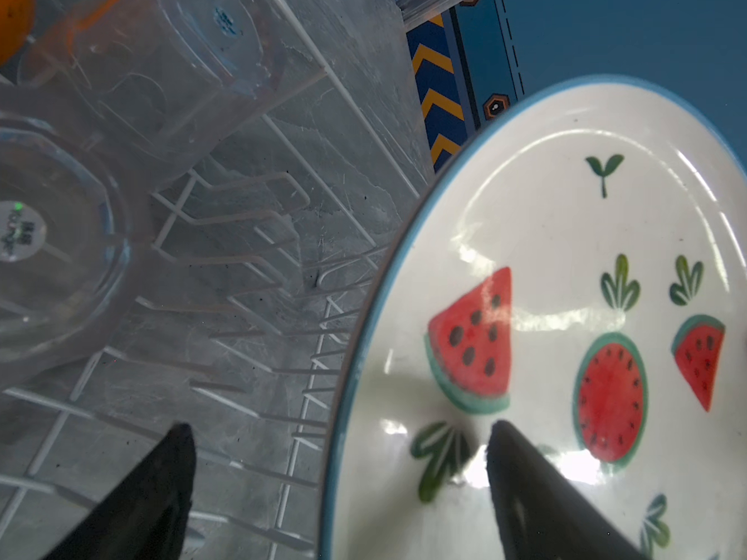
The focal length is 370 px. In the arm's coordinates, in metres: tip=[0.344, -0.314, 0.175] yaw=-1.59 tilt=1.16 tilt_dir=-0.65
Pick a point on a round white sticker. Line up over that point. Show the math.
Round white sticker: pixel (9, 230)
Where the gripper would land: (341, 446)
Gap right in the image ≈ -0.065 m
Gap up in the image ≈ 0.046 m
Image right, in the arm's axes = (cos(yaw), sin(yaw)) = (cos(-1.59), sin(-1.59)) = (-0.019, -1.000)
Image up, in the arm's axes = (-sin(yaw), cos(yaw)) = (1.000, -0.019)
Move = gap right * image right + gap up * image up = -0.065 * (-0.019, -1.000) + 0.046 * (1.000, -0.019) = (0.047, 0.064) m
Target = tip + move = (0.344, -0.314) + (0.047, 0.064) = (0.391, -0.250) m
Length of the move = sqrt(0.047^2 + 0.064^2) = 0.079 m
Lined up before moving (within 0.02 m)? 0.079 >= 0.02, so no
